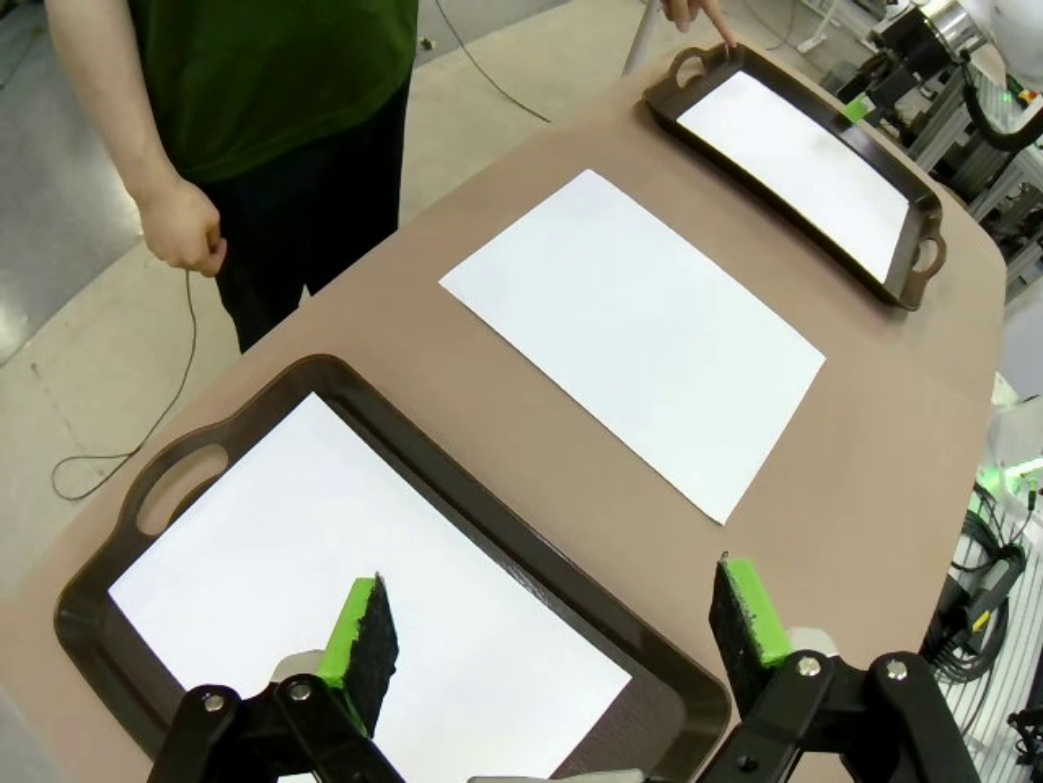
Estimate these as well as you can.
Question: A hand reaching in from which edge of the photo is less likely to knock the paper at (696, 376), left or right?
Answer: left

Question: If the paper at (696, 376) were pushed a little toward the right edge of the frame, would it get farther from the centre?
Answer: yes

